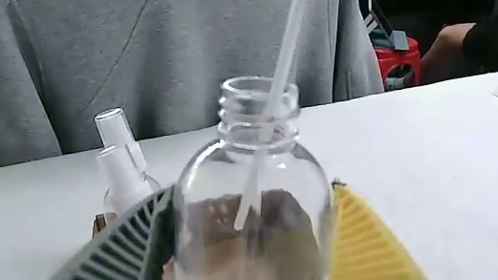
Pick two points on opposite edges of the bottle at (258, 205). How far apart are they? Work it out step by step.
Physical span: about 3.9 cm
Endpoints: (174, 205), (331, 205)
Span in the image = 331 - 174 = 157 px
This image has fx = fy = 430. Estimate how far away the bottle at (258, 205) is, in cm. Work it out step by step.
Depth = focal length * physical span / span in the image = 430 * 3.9 / 157 = 10.7 cm
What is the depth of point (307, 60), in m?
0.562
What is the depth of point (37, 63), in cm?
49.9
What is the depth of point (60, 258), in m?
0.366
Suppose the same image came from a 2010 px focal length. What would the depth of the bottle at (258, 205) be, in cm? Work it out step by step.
Depth = focal length * physical span / span in the image = 2010 * 3.9 / 157 = 49.9 cm
